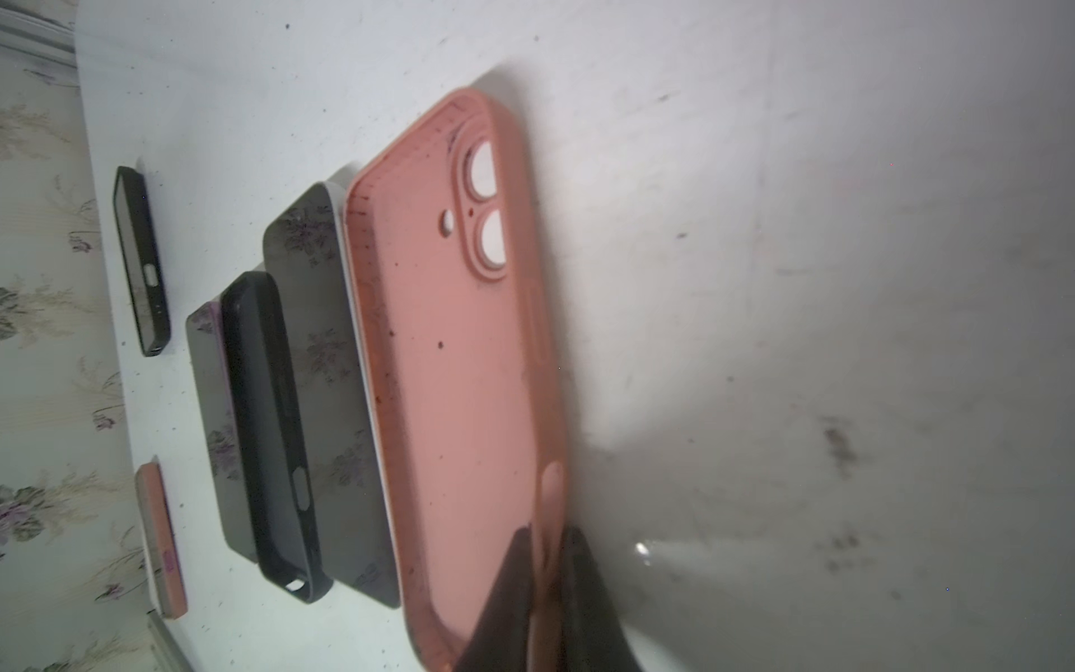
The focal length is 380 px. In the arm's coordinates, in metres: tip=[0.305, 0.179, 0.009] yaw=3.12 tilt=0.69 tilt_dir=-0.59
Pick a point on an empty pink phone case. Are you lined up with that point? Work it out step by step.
Empty pink phone case: at (465, 360)
Spot straight below the gripper: (557, 531)
Offset right in the picture ≈ -0.029 m
Offset up in the picture ≈ 0.041 m
Picture right, in the arm's axes = (cos(yaw), sin(yaw)) = (cos(3.12), sin(3.12)) = (-1.000, 0.022)
Picture up, in the arm's axes = (-sin(yaw), cos(yaw)) = (-0.022, -1.000)
Move = offset right × picture right + offset up × picture up = -0.029 × (-1.000, 0.022) + 0.041 × (-0.022, -1.000) = (0.028, -0.042) m
New position = tip + move = (0.305, 0.179) + (0.028, -0.042) = (0.333, 0.137) m
Distance to move = √(0.028² + (-0.042)²) = 0.050 m
Lined up (within 0.02 m)? 0.050 ≥ 0.02, so no
